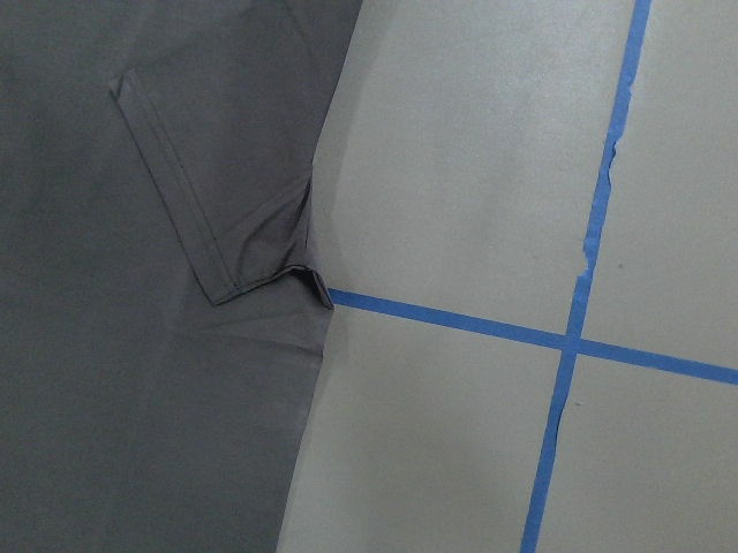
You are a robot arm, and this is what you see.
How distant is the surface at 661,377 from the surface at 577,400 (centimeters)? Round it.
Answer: roughly 6 centimeters
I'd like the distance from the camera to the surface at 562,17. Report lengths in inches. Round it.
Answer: roughly 14 inches
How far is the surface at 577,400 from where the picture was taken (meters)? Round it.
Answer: roughly 0.35 meters
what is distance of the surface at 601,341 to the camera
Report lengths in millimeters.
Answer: roughly 351 millimeters
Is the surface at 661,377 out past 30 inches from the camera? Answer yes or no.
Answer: no
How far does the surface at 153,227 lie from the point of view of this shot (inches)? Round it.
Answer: roughly 15 inches
